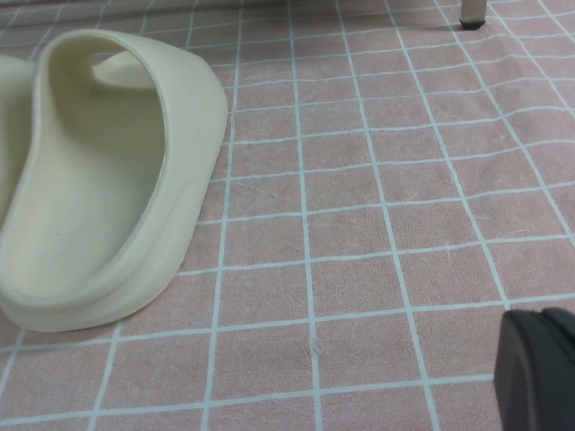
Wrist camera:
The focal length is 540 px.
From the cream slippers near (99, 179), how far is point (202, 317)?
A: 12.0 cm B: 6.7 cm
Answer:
A
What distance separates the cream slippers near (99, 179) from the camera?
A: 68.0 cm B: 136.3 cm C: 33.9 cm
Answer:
C
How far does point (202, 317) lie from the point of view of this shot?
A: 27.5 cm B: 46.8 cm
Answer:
A
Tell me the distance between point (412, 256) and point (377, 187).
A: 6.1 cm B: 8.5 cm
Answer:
A
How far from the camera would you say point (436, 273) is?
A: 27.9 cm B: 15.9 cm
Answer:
A
